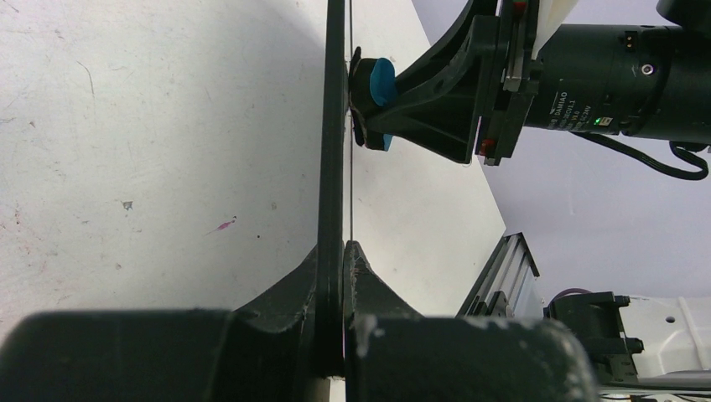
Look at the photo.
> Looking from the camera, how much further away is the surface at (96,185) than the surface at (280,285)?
3.2 in
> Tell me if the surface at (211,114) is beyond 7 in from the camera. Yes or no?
Yes
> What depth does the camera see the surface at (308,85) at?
12.9 in
